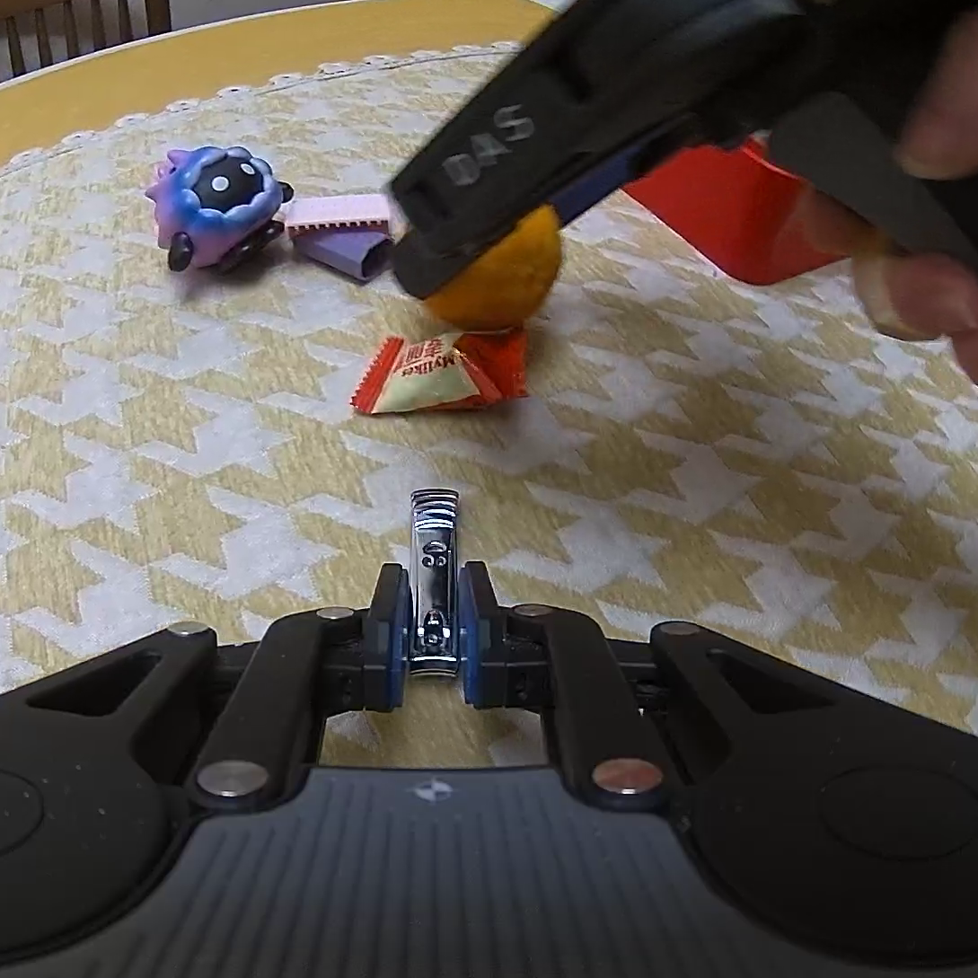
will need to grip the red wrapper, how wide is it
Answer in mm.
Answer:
22 mm
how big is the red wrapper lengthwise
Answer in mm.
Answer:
51 mm
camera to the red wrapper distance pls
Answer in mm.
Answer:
204 mm
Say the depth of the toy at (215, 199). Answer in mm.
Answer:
228 mm
